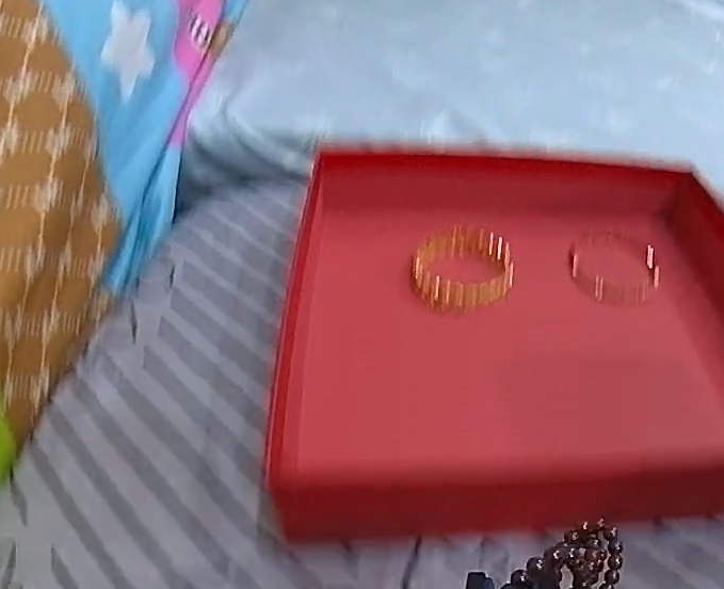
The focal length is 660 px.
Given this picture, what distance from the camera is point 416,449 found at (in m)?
0.27

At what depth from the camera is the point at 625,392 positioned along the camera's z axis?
294 mm

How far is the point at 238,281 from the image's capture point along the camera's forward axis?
373mm

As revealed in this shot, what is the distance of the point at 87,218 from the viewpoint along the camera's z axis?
0.35m

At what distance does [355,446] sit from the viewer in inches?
10.84

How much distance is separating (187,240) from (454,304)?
0.589ft

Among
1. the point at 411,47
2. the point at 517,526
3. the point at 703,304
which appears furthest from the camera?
the point at 411,47

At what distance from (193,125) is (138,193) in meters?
0.08

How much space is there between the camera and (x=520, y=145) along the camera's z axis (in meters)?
0.42

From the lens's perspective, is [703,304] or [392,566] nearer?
[392,566]

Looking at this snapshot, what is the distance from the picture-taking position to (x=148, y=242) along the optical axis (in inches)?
16.98

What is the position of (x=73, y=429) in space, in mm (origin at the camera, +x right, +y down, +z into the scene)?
(-141, 57, 289)

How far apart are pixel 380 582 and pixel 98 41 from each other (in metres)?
0.34

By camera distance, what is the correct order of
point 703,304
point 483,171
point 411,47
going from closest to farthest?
point 703,304 < point 483,171 < point 411,47

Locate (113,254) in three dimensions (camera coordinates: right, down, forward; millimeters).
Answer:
(-154, -29, 386)

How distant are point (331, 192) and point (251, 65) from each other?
0.689ft

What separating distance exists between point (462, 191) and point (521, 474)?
238mm

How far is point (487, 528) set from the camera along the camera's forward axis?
22.9cm

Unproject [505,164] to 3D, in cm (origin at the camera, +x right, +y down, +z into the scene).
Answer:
(8.6, -8.2, 39.7)

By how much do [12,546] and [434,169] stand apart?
30.9 cm

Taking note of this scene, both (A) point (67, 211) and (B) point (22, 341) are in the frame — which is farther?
(A) point (67, 211)

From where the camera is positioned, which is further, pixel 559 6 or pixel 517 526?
pixel 559 6

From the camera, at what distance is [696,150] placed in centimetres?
44.1
